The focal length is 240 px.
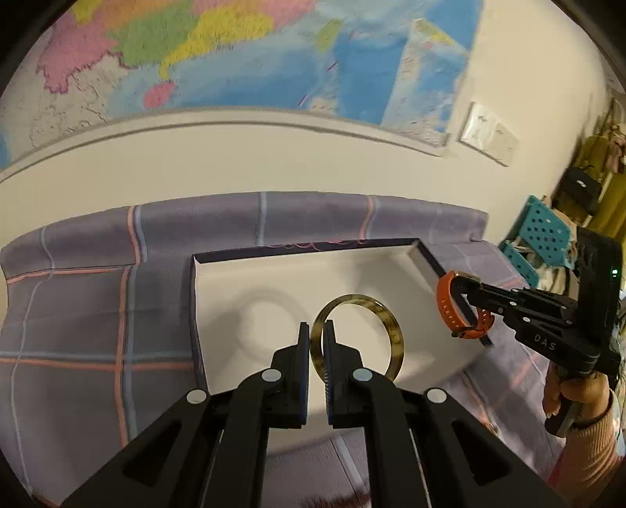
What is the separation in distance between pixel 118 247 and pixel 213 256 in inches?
5.88

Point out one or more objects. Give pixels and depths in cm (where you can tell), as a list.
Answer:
- tortoiseshell bangle (358, 336)
- jewelry box (427, 256): 31.6 cm

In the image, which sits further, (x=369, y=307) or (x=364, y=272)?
(x=364, y=272)

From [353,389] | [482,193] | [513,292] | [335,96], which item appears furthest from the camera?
[482,193]

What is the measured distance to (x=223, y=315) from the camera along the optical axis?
0.21 m

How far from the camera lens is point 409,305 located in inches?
10.83

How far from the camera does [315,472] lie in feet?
0.45

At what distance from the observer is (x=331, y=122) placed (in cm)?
25.8

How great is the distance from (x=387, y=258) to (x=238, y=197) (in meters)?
0.22

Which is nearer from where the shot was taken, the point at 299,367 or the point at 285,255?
the point at 299,367

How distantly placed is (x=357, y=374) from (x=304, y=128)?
10.93 inches

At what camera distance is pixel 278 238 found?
1.084 ft

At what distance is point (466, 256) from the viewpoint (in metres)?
0.39

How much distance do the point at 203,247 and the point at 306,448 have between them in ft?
0.85

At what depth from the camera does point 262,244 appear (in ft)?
1.07

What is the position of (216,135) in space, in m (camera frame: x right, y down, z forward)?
(-0.110, -0.153, 0.226)

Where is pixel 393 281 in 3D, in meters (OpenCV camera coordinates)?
(0.103, 0.015, 0.297)

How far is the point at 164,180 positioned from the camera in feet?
0.78
